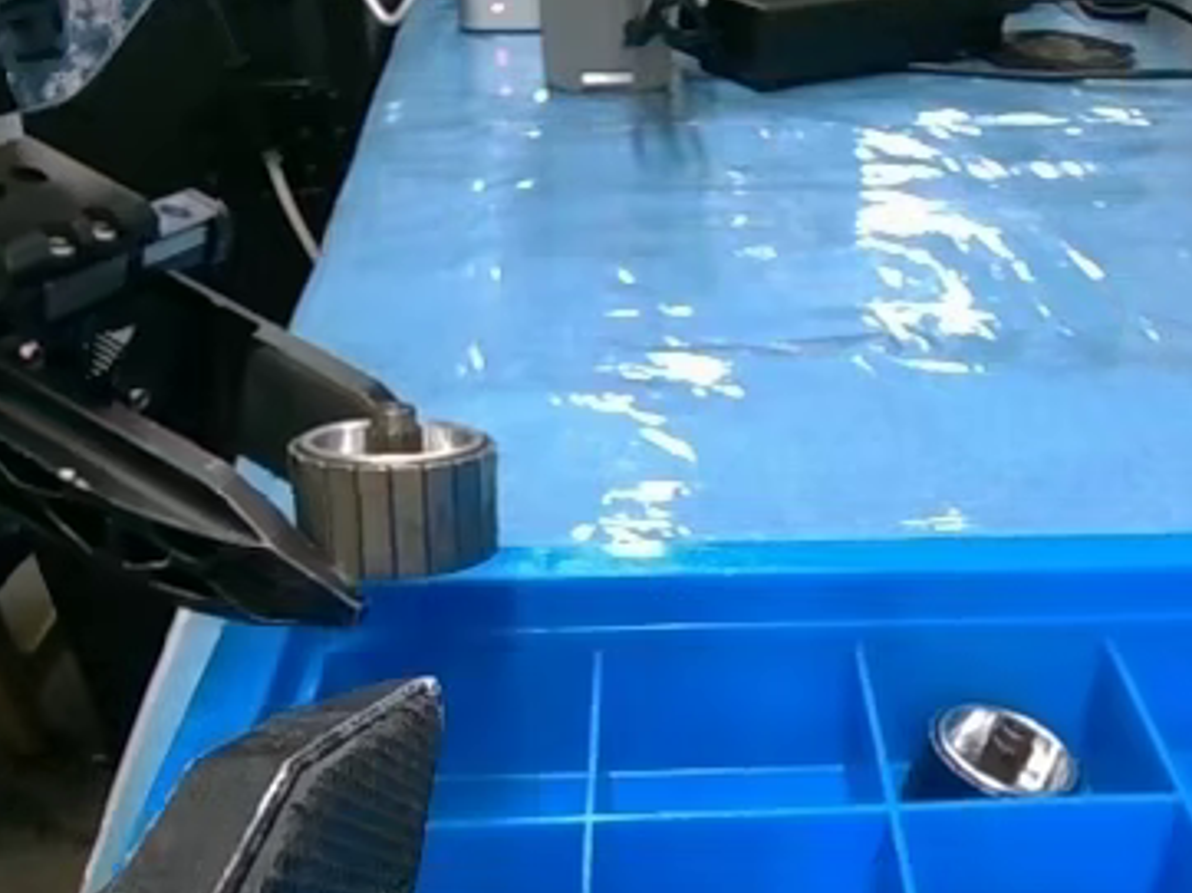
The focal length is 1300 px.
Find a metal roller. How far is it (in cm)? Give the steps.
Location: (396, 492)
Edge pixels: (298, 495), (495, 495)
Apparent size = 495 - 298 = 197 px
True size: about 3.2 cm
Depth = focal length * true size / apparent size = 1300 * 3.2 / 197 = 21.1 cm
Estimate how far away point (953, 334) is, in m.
0.50
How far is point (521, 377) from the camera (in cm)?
45.6
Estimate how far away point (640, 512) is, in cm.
38.1
